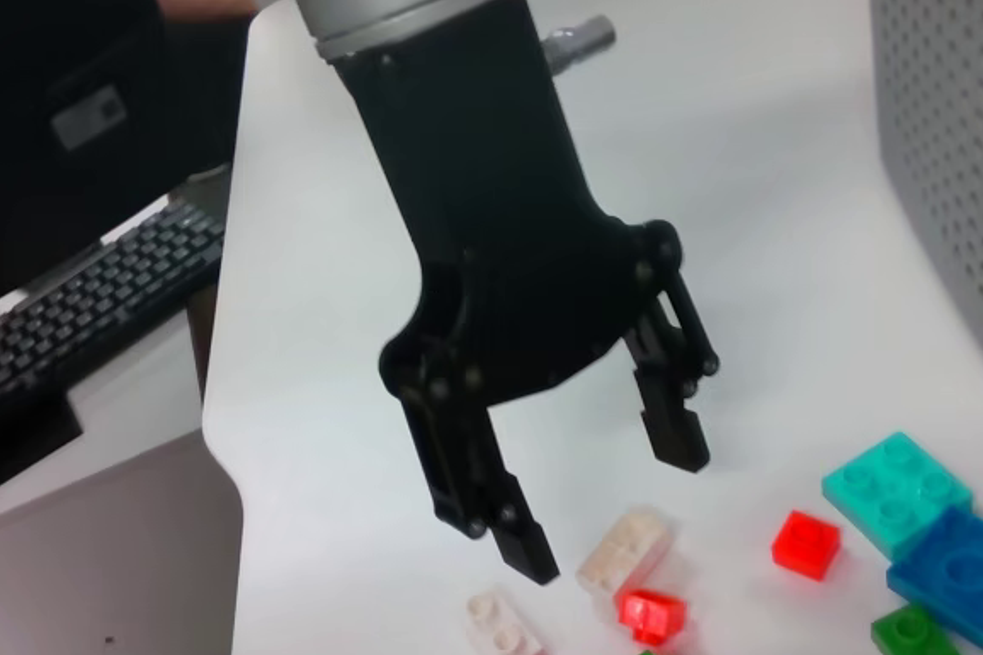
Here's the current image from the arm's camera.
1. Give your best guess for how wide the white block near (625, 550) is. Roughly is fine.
17 mm
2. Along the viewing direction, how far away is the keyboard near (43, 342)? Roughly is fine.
862 mm
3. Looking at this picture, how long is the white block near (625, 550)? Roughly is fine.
33 mm
